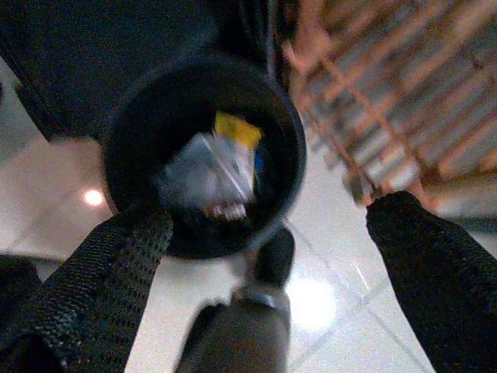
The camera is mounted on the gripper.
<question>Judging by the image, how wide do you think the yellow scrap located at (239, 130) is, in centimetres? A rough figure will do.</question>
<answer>The yellow scrap located at (239, 130) has a width of 3 centimetres.</answer>
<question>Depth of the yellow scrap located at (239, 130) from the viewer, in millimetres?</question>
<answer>From the lens, the yellow scrap located at (239, 130) is about 461 millimetres away.</answer>
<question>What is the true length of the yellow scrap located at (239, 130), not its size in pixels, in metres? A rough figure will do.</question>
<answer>The real-world length of the yellow scrap located at (239, 130) comes to approximately 0.07 metres.</answer>
